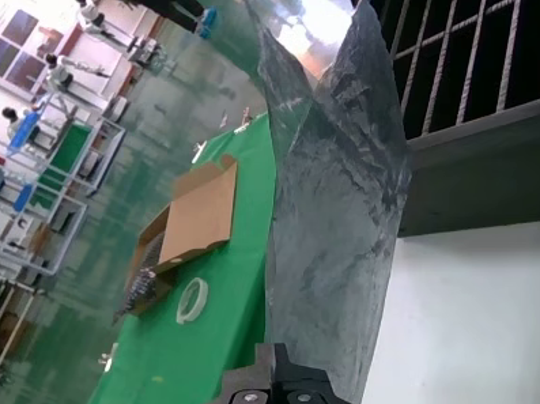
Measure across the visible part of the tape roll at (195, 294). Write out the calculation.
Actual span ≈ 9.6 cm
Opposite edges: (181, 324), (203, 281)
Apparent span = sqrt((203 - 181)^2 + (324 - 281)^2) = 48 px
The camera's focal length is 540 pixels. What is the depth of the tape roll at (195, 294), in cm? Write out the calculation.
Depth = focal length * actual span / apparent span = 540 * 9.6 / 48 = 108.0 cm
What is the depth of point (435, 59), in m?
0.55
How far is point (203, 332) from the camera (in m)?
0.97
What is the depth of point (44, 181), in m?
6.43
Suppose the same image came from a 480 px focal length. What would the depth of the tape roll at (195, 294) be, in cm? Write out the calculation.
Depth = focal length * actual span / apparent span = 480 * 9.6 / 48 = 96.0 cm
